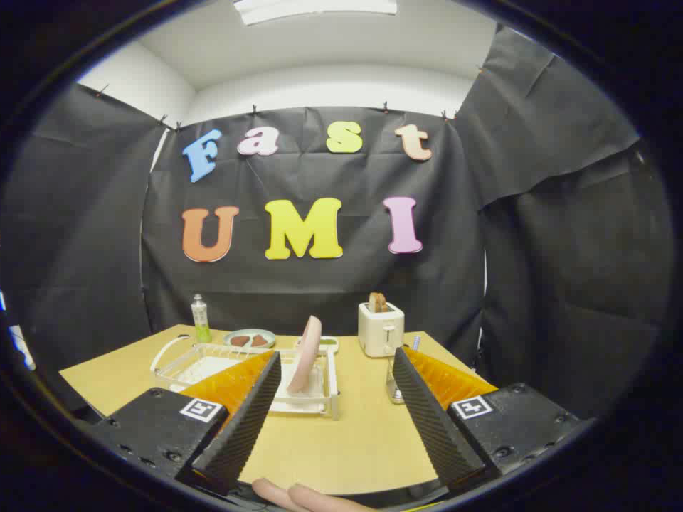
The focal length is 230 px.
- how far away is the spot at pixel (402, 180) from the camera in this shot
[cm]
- 107.1 cm.
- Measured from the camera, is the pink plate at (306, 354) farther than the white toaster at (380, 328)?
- No.
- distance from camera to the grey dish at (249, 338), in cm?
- 77.4 cm.
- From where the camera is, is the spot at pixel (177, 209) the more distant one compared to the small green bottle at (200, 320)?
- Yes.
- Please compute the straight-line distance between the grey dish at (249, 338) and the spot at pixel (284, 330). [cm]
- 21.6 cm.
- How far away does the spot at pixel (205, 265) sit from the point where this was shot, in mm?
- 950 mm.
